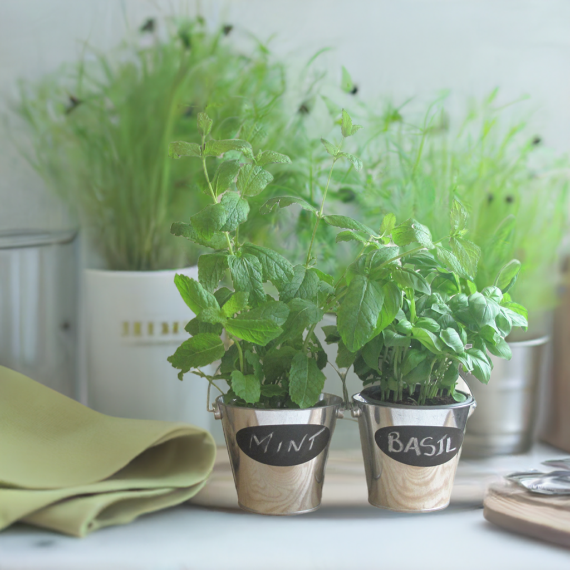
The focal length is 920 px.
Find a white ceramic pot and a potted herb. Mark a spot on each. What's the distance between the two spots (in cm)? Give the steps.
White ceramic pot: pixel (139, 347), depth ≈ 81.6 cm
Potted herb: pixel (142, 190), depth ≈ 84.6 cm
Difference in the image plane ≈ 14.2 cm
Depth difference = 84.6 − 81.6 = 3.0 cm
Total distance = √(difference in the image plane² + depth difference²) = √(14.2² + 3.0²) = 14.5 cm
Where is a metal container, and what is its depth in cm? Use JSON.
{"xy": [410, 451], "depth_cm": 66.0}
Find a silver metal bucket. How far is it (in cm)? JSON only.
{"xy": [279, 455], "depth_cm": 65.4}
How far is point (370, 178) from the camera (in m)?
0.856
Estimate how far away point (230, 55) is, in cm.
85.8
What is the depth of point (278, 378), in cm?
67.9
